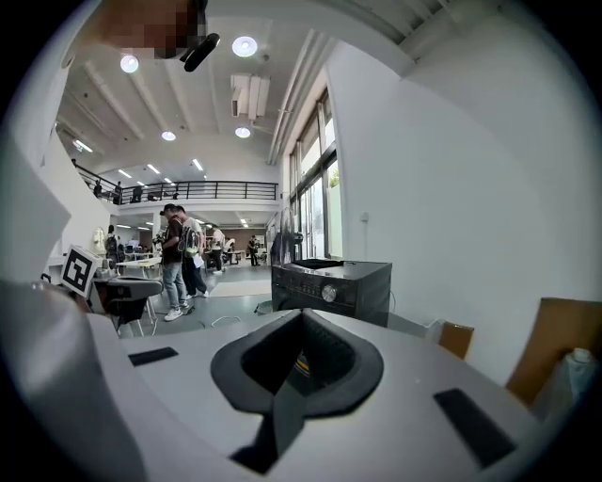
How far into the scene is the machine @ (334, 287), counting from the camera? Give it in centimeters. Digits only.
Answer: 51.7
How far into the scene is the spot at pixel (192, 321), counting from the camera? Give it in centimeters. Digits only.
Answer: 141.1
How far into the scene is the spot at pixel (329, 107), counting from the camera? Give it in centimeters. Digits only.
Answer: 252.9
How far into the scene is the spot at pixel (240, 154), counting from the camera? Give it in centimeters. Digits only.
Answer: 543.9
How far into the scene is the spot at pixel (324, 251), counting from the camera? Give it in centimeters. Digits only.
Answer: 273.2
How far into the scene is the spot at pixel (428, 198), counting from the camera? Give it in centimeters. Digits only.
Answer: 75.4
